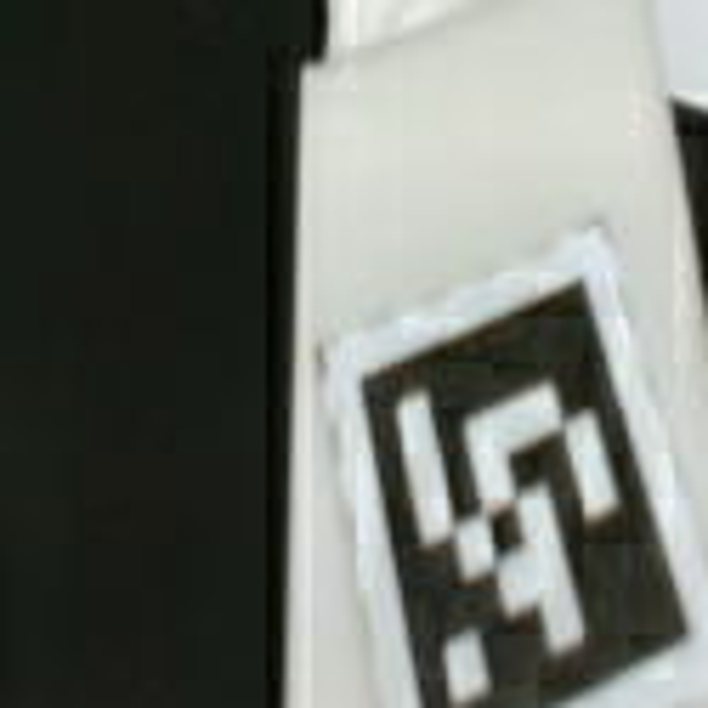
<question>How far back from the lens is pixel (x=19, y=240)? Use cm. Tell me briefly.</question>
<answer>18.9 cm, roughly.</answer>
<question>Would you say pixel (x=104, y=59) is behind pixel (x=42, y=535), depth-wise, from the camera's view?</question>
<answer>Yes.</answer>
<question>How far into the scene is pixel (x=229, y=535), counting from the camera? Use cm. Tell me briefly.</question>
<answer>That's 17.1 cm.</answer>
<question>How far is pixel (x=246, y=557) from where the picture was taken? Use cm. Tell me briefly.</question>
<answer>That's 17.0 cm.</answer>
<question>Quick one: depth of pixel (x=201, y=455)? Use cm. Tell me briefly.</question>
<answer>Maybe 17.6 cm.</answer>
